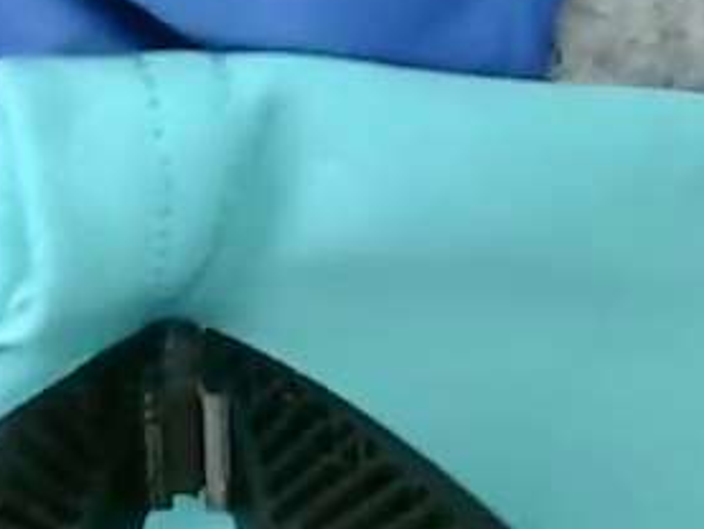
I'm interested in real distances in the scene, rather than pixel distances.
Determine the distance from point 616,192 to point 682,72.
=> 16 mm
Determine the distance from point 278,265 to point 534,250.
=> 28 mm
Determine the distance from point 341,474 to point 565,92.
=> 47 mm
